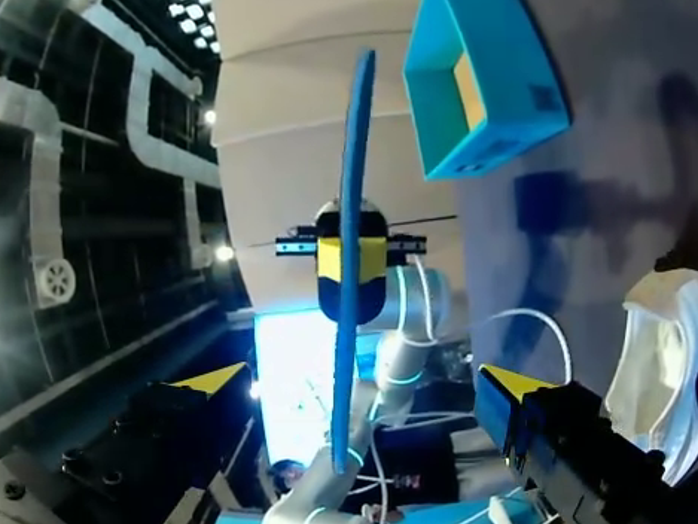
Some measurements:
Operator: What distance separates the point at (192, 140) from the camera, in m? Answer in JSON.
Robot: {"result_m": 5.05}
Operator: Can you tell me which is farther away, the point at (320, 0) or the point at (563, 261)? Answer in JSON.
Robot: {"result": "point at (320, 0)"}
Operator: Which object has the greater depth, the point at (262, 366) or the point at (587, 140)? Answer in JSON.
Robot: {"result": "point at (262, 366)"}
Operator: What's the difference between how far the point at (159, 69) is and how far the point at (304, 363) is from the camera, in m? Answer in JSON.
Robot: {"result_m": 1.91}
Operator: How far apart are the point at (192, 140) and the point at (320, 0) in real space, point to point, in m? Answer in JSON.
Robot: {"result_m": 4.42}
Operator: Estimate the true distance between the point at (262, 366) and the point at (587, 140). Use m. Answer in JSON.
Robot: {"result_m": 1.97}
Operator: Distance from the point at (159, 69) to the point at (563, 261), in m? Answer in JSON.
Robot: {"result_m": 5.82}
